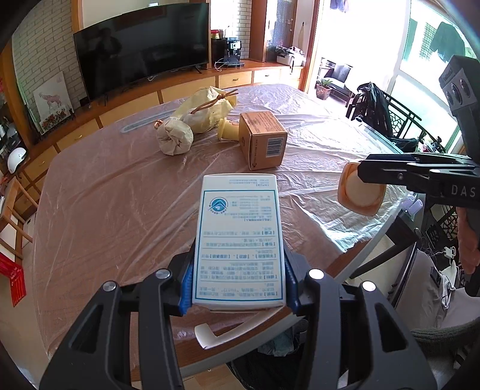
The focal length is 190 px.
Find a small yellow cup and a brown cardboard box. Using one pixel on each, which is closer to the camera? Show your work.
Small yellow cup: at (226, 133), depth ≈ 25.9 cm
Brown cardboard box: at (262, 139), depth ≈ 20.1 cm
Depths: 20.1 < 25.9
Closer: brown cardboard box
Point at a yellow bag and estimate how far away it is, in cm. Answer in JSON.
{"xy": [207, 110], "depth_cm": 23.2}
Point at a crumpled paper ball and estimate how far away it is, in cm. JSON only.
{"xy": [174, 138], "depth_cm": 22.4}
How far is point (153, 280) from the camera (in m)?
0.069
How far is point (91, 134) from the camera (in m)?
0.302
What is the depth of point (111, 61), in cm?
93.9
